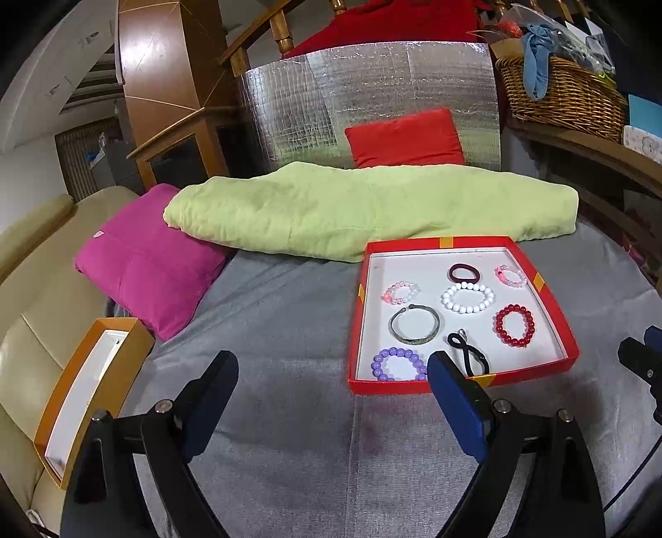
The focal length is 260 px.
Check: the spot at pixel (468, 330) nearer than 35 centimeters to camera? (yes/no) yes
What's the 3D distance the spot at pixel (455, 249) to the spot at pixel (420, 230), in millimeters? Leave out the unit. 70
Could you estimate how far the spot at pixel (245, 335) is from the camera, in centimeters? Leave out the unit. 35.5
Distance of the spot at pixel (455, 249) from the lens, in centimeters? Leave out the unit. 40.1
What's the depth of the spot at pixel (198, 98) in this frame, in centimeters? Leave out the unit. 62.4
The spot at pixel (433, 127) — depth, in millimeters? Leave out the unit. 728
